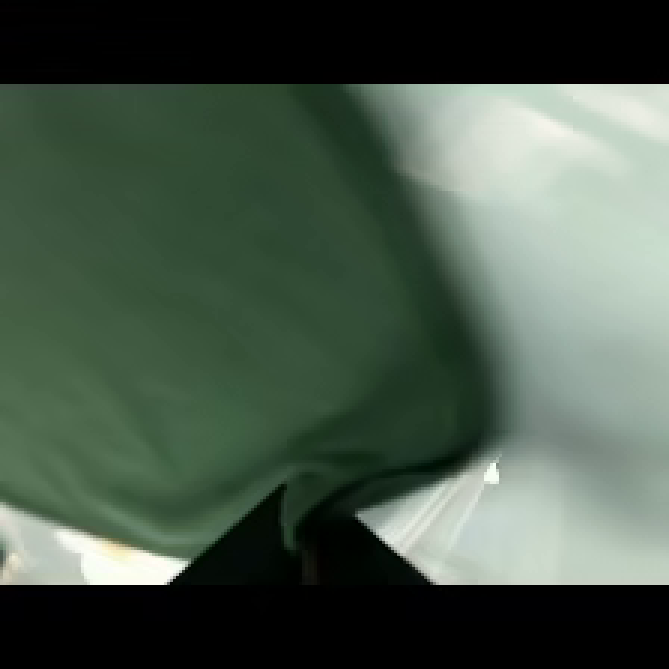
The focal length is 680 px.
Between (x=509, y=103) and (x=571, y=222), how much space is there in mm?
22

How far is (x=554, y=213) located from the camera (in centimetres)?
11.9

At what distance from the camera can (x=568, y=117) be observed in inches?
4.31

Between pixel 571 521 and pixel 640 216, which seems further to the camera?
pixel 571 521

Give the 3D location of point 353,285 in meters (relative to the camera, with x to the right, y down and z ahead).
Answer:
(0.015, -0.020, 0.157)

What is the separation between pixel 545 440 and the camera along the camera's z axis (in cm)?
14.8

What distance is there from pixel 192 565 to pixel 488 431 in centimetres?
7.2

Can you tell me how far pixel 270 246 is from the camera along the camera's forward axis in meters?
0.164

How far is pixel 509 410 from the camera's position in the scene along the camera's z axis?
149 millimetres

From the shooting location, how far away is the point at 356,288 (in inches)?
6.19

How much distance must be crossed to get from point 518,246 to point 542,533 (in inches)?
2.88

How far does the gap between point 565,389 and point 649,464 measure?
2.1 cm

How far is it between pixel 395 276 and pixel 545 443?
0.159 ft

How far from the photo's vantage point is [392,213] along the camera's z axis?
140 millimetres

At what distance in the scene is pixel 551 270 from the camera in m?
0.125

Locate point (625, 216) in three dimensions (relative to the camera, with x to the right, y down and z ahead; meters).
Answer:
(0.054, -0.025, 0.112)

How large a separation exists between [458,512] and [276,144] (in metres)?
0.101

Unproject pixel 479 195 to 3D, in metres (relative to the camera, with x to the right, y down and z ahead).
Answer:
(0.035, -0.032, 0.126)

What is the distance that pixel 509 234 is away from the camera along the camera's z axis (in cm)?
12.6
